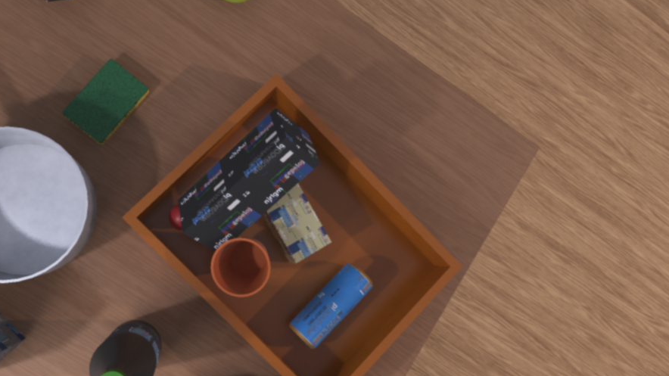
Is the can at column 331, row 305 nearer to the point the photo was taken from than the surface at column 575, row 278?
A: Yes
B: No
A: Yes

Compute the depth of the surface at column 57, row 185 in camera coordinates.
A: 1457 mm
B: 689 mm
C: 1002 mm
D: 2119 mm
C: 1002 mm

Let me check the distance from the box at column 296, row 226 to the sponge at column 106, row 101.
A: 225 mm
B: 103 mm
C: 152 mm
D: 332 mm
D: 332 mm

depth from camera for the surface at column 356, row 282
A: 1590 mm
B: 662 mm
C: 1026 mm
D: 427 mm
C: 1026 mm

What's the range from the camera to the sponge at column 106, row 101?
A: 1006 mm
B: 2512 mm
C: 1590 mm
A: 1006 mm

what depth is the box at column 296, row 226 at
A: 997 mm
B: 1841 mm
C: 3399 mm
A: 997 mm

